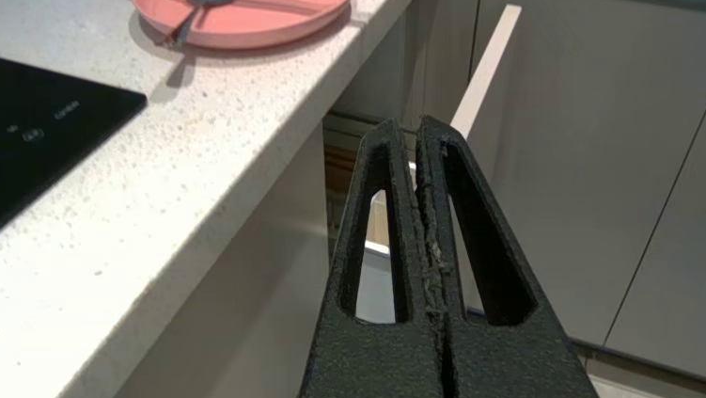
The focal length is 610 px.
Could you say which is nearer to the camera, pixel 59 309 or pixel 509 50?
pixel 59 309

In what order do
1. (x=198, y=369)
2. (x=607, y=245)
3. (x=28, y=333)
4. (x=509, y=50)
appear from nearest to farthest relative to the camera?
(x=28, y=333) < (x=198, y=369) < (x=509, y=50) < (x=607, y=245)

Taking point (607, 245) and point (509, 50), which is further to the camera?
point (607, 245)

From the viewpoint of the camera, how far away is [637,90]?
2.649 ft

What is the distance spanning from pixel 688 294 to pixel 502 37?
23.63 inches

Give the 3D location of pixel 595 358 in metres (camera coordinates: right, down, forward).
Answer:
(0.473, 0.312, 1.214)

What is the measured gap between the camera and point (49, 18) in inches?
20.90

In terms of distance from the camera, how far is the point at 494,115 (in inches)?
28.25

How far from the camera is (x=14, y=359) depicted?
0.940ft

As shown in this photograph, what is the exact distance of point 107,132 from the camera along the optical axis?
40.5 centimetres

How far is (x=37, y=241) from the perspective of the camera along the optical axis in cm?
34.0

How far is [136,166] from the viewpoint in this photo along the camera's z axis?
15.28 inches

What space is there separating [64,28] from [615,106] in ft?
2.248

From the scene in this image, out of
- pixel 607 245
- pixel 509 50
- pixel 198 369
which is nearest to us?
pixel 198 369

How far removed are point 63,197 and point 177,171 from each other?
0.068 metres

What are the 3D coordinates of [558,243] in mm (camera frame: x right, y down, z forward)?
(344, 74, 1033)

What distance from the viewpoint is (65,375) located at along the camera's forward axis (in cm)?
28.1

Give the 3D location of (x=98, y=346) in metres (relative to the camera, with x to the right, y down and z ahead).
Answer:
(-0.121, 0.070, 0.293)

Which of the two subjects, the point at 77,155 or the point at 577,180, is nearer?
the point at 77,155

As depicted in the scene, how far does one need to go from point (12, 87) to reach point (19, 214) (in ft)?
0.437

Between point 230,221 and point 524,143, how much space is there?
644 millimetres

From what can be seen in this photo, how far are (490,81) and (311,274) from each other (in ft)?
0.883

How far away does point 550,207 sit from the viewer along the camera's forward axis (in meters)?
0.988
